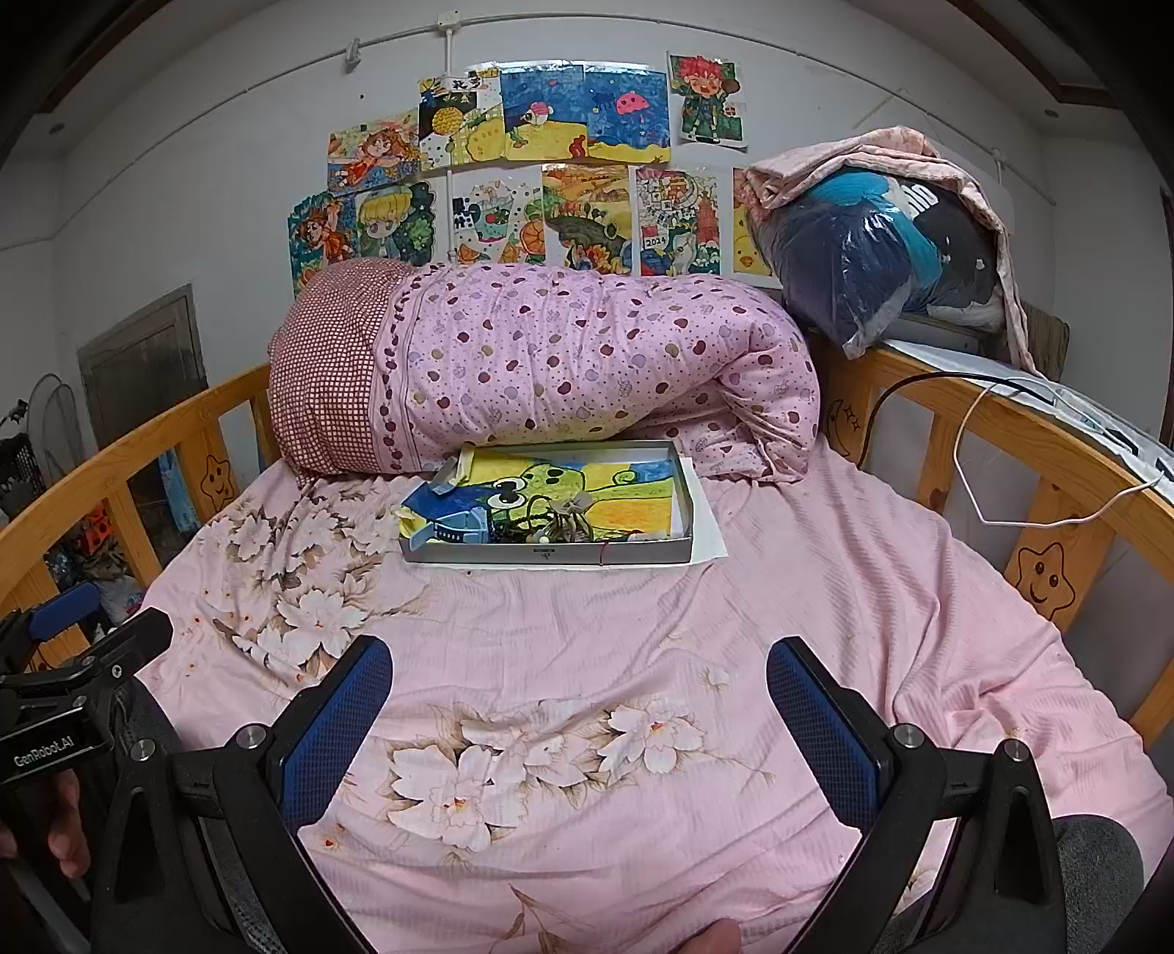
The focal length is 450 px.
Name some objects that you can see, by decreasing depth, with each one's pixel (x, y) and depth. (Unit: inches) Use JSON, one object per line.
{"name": "colorful cartoon drawing", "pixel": [747, 259], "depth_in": 47.2}
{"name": "colorful cartoon drawing", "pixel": [677, 209], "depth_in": 43.7}
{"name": "colorful cartoon drawing", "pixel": [587, 213], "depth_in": 43.4}
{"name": "colorful cartoon drawing", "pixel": [496, 219], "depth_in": 42.7}
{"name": "colorful cartoon drawing", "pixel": [397, 221], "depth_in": 41.1}
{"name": "colorful cartoon drawing", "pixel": [322, 227], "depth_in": 39.7}
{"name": "colorful cartoon drawing", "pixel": [502, 497], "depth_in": 25.1}
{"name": "pink folded blanket", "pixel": [378, 367], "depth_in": 24.8}
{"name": "white paper sheet", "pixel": [708, 543], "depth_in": 20.0}
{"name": "gray shallow box", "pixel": [678, 550], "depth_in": 19.0}

